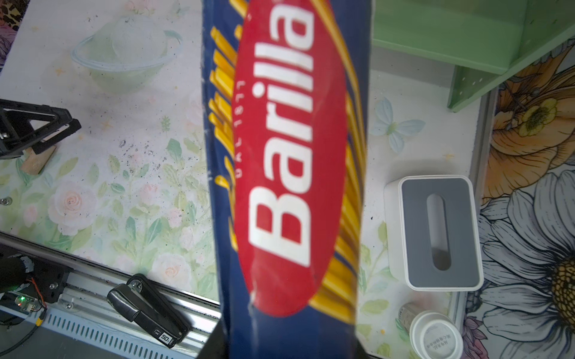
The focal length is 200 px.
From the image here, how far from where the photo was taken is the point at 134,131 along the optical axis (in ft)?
1.491

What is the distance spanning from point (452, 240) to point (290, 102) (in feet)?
1.370

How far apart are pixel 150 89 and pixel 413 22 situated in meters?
0.528

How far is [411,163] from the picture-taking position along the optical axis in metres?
0.413

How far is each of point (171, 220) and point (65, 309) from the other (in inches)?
11.01

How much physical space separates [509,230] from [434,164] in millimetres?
165

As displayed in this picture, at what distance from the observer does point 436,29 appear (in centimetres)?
31.0

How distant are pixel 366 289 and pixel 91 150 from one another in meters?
0.653

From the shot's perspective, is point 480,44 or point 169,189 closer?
point 480,44

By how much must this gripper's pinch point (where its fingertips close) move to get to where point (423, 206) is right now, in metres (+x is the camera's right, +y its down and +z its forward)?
(0.246, -0.023, 0.254)

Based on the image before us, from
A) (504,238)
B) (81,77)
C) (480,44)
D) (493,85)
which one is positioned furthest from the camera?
(81,77)

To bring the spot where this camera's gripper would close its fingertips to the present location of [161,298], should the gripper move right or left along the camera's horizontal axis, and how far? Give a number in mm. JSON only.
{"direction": "left", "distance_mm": 242}

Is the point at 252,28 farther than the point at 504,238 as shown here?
No

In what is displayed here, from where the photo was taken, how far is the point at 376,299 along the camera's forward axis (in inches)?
15.34

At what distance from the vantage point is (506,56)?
29.9 centimetres

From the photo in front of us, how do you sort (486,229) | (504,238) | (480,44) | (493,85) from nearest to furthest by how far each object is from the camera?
(480,44)
(493,85)
(504,238)
(486,229)

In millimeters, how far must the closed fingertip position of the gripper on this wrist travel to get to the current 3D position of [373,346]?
406

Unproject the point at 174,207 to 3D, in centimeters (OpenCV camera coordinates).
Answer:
(-22.9, 3.4, 43.1)

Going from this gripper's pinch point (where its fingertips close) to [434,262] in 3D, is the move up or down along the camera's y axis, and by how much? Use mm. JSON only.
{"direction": "down", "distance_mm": 62}

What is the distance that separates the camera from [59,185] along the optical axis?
0.451 m

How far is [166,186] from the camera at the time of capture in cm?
43.7

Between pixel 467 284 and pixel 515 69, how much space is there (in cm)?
31.1

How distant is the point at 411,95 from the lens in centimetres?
42.8

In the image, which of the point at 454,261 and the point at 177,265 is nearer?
the point at 454,261

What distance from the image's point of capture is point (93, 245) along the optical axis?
0.433 m

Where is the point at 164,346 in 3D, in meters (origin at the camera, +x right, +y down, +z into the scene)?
(-0.235, 0.292, 0.402)

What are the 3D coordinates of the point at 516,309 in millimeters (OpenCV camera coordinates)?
(384, 181, 328)
